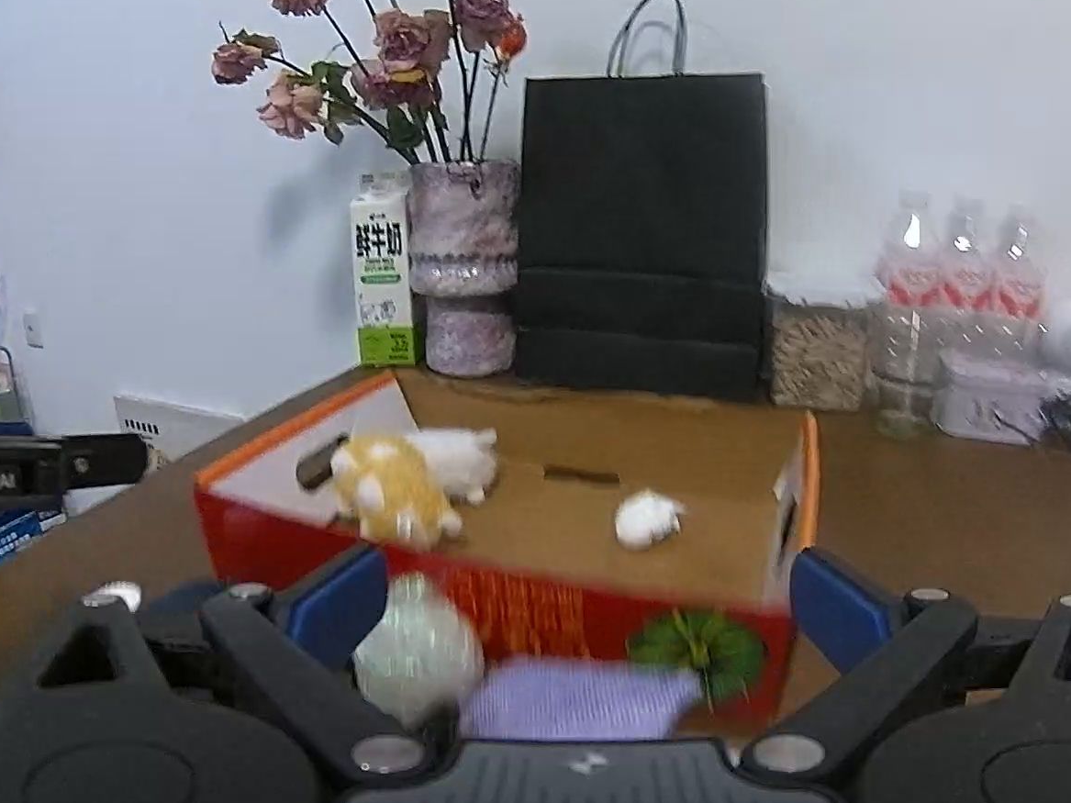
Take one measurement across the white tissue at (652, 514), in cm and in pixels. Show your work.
Physical size ≈ 4.4 cm
Endpoints: (616, 534), (675, 502)
Apparent size = √((675 − 616)² + (534 − 502)²) = 67 px
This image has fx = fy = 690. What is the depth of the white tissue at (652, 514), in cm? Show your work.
Distance from the camera = focal length × physical size ÷ apparent size = 690 × 4.4 ÷ 67 = 45.3 cm
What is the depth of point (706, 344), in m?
0.68
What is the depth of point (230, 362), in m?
1.07
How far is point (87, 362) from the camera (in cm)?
123.1
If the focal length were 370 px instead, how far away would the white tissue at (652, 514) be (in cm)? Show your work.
Distance from the camera = focal length × physical size ÷ apparent size = 370 × 4.4 ÷ 67 = 24.3 cm
